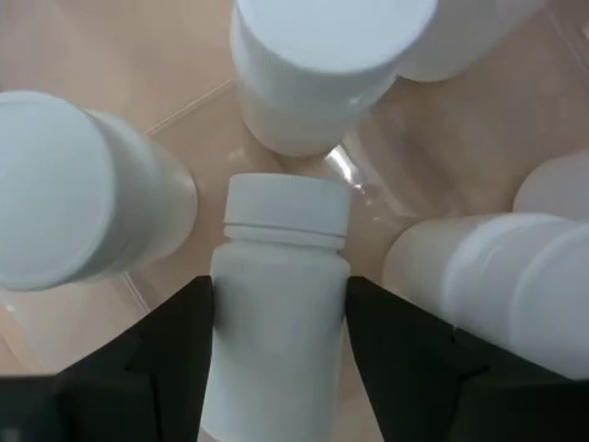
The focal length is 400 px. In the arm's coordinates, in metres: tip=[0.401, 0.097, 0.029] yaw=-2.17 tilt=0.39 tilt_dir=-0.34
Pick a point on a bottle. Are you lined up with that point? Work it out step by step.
Bottle: pixel (281, 270)
Spot straight below the gripper: (281, 293)
Error right in the picture ~ 0.000 m
Error up in the picture ~ 0.007 m
Picture right, in the arm's axes = (cos(yaw), sin(yaw)) = (cos(-2.17), sin(-2.17)) = (-0.564, -0.826)
Picture up, in the arm's axes = (-sin(yaw), cos(yaw)) = (0.826, -0.564)
Move = error right * picture right + error up * picture up = 0.000 * (-0.564, -0.826) + 0.007 * (0.826, -0.564) = (0.006, -0.004) m
Target = tip + move = (0.401, 0.097) + (0.006, -0.004) = (0.407, 0.093) m
Distance to move = sqrt(0.006**2 + (-0.004)**2) = 0.007 m
Lined up (within 0.02 m)? 0.007 < 0.02, so yes
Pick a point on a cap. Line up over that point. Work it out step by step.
Cap: pixel (279, 201)
Spot straight below the gripper: (281, 293)
Error right in the picture ~ 0.000 m
Error up in the picture ~ 0.025 m
Picture right, in the arm's axes = (cos(yaw), sin(yaw)) = (cos(-2.17), sin(-2.17)) = (-0.564, -0.826)
Picture up, in the arm's axes = (-sin(yaw), cos(yaw)) = (0.826, -0.564)
Move = error right * picture right + error up * picture up = 0.000 * (-0.564, -0.826) + 0.025 * (0.826, -0.564) = (0.021, -0.014) m
Target = tip + move = (0.401, 0.097) + (0.021, -0.014) = (0.422, 0.083) m
Distance to move = sqrt(0.021**2 + (-0.014)**2) = 0.025 m
Lined up before the move (within 0.02 m)? 0.025 >= 0.02, so no
